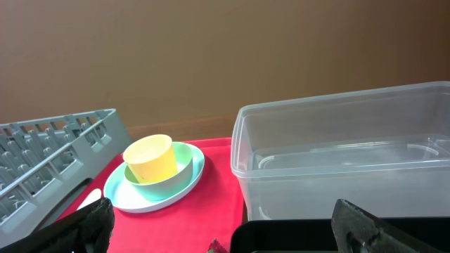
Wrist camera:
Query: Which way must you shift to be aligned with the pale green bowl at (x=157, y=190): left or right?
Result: Left for the pale green bowl.
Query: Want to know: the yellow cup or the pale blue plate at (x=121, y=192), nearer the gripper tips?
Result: Pretty sure it's the yellow cup.
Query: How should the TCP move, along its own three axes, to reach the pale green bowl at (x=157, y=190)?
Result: The gripper should go 0.102 m to the left, 0.164 m down and 0.203 m forward.
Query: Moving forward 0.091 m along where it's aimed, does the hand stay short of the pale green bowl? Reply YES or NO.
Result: YES
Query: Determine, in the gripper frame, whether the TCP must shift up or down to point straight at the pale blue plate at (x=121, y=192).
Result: For pointing at the pale blue plate at (x=121, y=192), the required vertical shift in the gripper's own frame is down.
